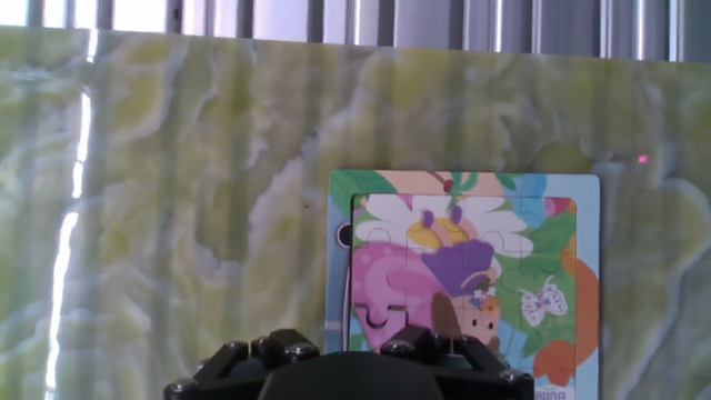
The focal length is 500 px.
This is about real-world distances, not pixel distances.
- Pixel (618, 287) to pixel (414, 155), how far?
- 13.2 cm.
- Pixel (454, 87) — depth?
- 28.0 cm.
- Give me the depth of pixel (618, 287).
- 27.5 cm.
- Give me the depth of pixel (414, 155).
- 27.9 cm.
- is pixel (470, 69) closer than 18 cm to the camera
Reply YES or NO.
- NO.
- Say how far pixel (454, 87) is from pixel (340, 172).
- 8.0 cm.
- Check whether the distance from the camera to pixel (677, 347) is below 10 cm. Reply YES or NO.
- NO.
